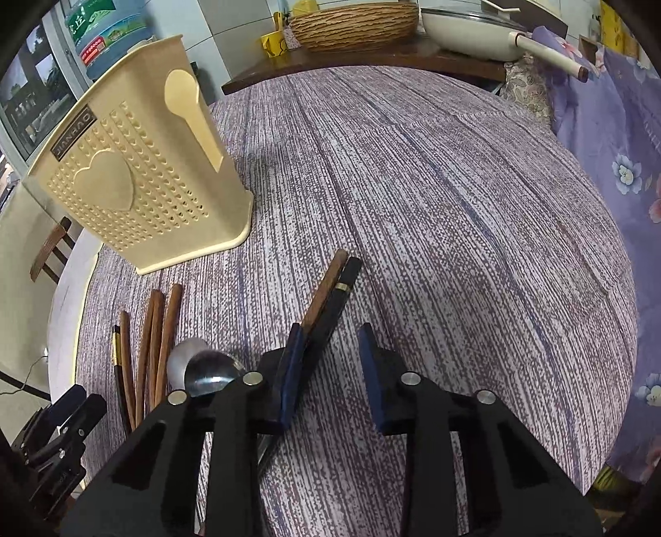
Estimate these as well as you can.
Where along the depth axis is pixel (229, 378), counting from the camera? No need to be exact.
Answer:
Approx. 4 inches.
Tell me how far into the scene pixel (377, 466) sits, measured from the camera. No need to be exact.
Answer:
Approx. 4 inches.
How far away from the viewer does pixel (470, 207) sit? No need to be exact.
Answer:
Approx. 6 inches.
What is the distance between the camera and pixel (231, 59)? No need to be exact.
Answer:
Approx. 23 inches.
What's the camera's distance to pixel (336, 98)? No need to be exact.
Answer:
Approx. 12 inches.
Range to pixel (294, 249)? No need to be exact.
Answer:
Approx. 7 inches.
